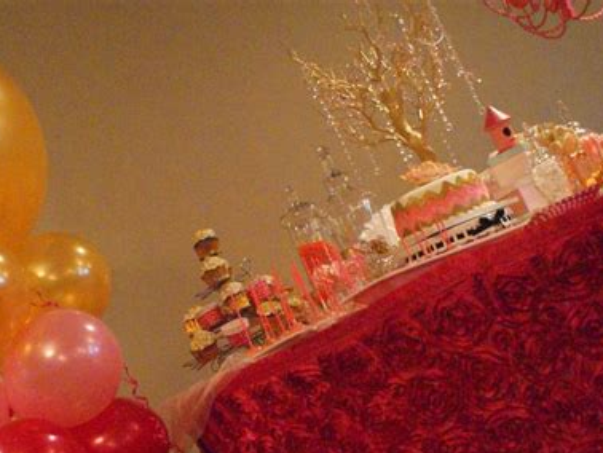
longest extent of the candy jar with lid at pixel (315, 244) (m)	0.32
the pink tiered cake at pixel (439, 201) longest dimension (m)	0.22
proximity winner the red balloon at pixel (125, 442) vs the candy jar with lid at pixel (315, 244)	red balloon
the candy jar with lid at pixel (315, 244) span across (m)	0.11
